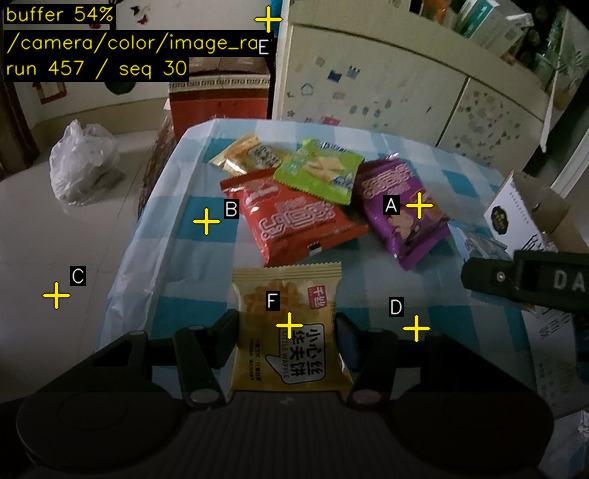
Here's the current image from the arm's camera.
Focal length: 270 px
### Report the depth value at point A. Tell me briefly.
Point A sits about 24 cm away.

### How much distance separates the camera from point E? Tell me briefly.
About 52 cm from the camera.

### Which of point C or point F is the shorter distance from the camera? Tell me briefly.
The nearer one is point F.

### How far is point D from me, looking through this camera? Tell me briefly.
Looks like 20 cm.

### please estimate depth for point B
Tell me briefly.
Estimated at 24 cm.

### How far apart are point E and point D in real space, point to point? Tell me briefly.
76 cm

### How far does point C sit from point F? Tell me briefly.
Just about 61 cm.

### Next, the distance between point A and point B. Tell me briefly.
About 20 cm, straight-line.

